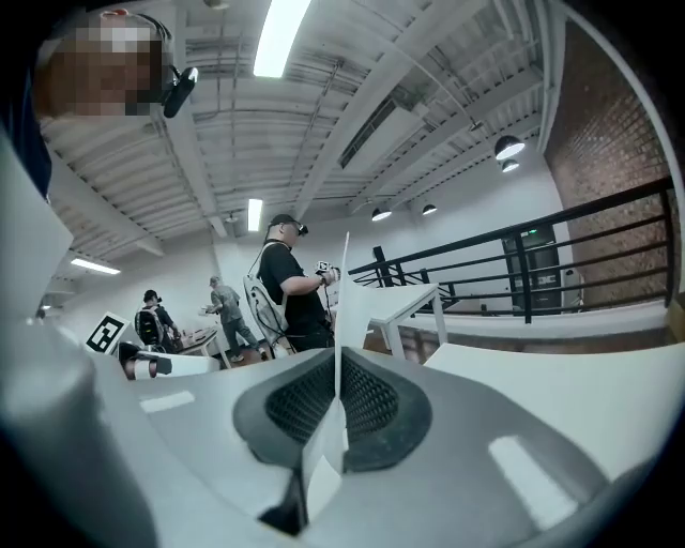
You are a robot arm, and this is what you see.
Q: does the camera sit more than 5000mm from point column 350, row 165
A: No.
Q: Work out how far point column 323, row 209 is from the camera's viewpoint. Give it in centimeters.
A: Roughly 420.5cm.
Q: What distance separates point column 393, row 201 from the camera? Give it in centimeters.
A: Roughly 487.8cm.
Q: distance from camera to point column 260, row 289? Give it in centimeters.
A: Roughly 91.9cm.
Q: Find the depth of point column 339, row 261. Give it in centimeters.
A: Roughly 425.3cm.
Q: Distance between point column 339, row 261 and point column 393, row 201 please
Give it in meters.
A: Roughly 2.704m.
